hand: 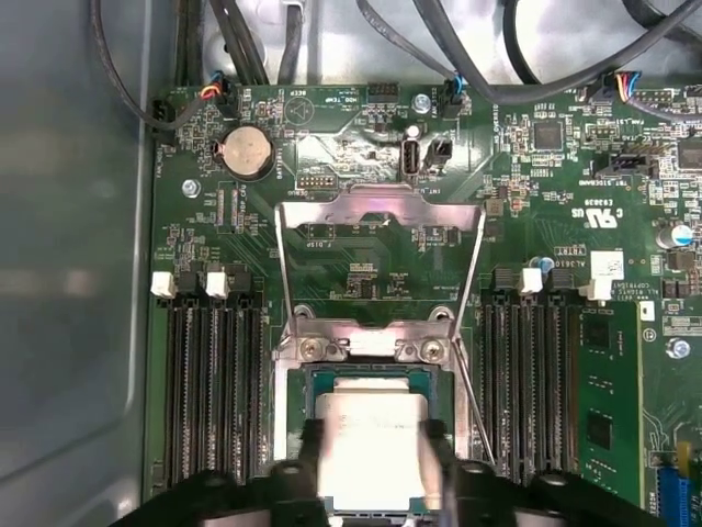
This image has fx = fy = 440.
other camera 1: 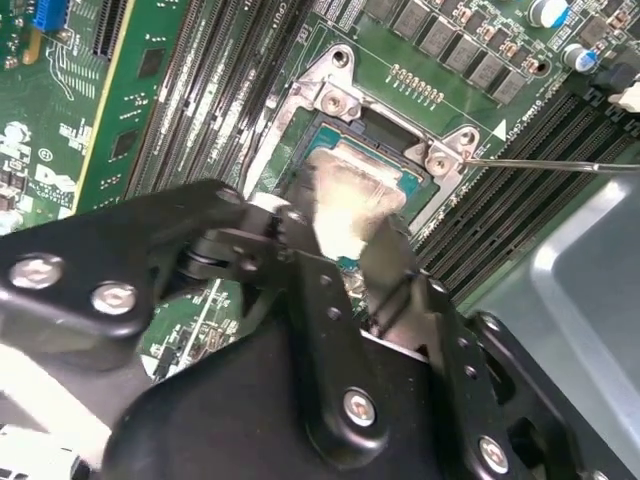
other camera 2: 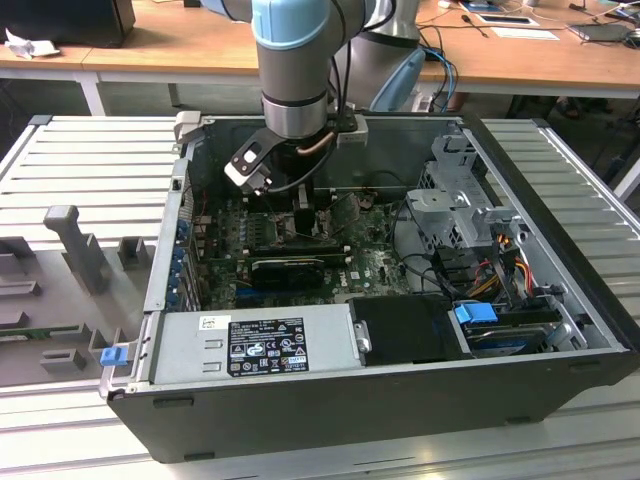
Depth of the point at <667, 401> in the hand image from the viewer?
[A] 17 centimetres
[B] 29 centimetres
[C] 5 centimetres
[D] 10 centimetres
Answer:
A
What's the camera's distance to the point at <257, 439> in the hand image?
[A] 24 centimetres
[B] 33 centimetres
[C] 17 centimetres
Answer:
C
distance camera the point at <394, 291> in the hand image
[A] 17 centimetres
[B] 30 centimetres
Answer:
A
